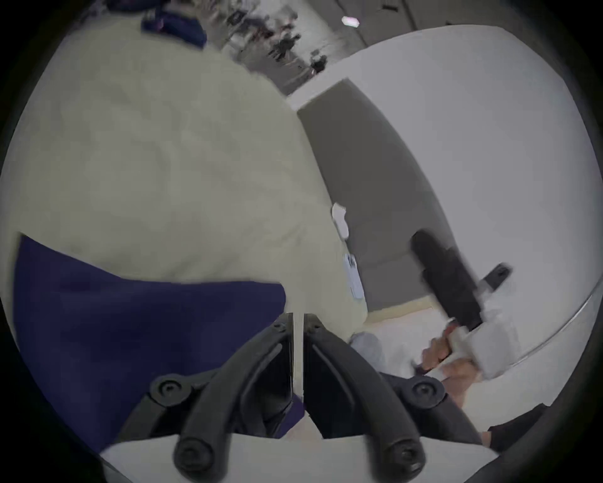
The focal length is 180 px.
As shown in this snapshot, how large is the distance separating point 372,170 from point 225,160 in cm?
52.8

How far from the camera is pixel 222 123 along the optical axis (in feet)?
1.087

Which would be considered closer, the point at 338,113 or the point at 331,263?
the point at 331,263

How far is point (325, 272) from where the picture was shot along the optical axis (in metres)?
0.450

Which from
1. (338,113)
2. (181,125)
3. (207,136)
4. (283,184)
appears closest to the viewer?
(181,125)

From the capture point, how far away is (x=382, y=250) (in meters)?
0.577

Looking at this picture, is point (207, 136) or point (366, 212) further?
point (366, 212)

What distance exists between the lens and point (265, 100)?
621mm

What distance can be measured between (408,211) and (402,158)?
0.654 ft

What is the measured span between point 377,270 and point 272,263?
422 mm

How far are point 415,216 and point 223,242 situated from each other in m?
0.570

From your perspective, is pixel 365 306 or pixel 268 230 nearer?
pixel 268 230

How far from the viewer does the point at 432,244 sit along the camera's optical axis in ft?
0.532

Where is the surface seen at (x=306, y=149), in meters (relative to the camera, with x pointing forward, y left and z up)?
(0.749, -0.024, 0.422)

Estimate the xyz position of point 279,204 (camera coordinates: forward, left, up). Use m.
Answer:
(0.399, 0.050, 0.085)

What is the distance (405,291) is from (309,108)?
99.8cm

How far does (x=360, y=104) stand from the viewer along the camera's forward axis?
0.639m

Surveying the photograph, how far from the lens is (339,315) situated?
16.84 inches

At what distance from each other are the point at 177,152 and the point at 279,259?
10.22 inches

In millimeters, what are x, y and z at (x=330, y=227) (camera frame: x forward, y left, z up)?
(591, -95, 50)

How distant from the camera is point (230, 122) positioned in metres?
0.357

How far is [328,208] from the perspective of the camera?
65.4 centimetres

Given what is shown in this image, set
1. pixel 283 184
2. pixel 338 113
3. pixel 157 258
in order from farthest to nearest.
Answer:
pixel 338 113 → pixel 283 184 → pixel 157 258
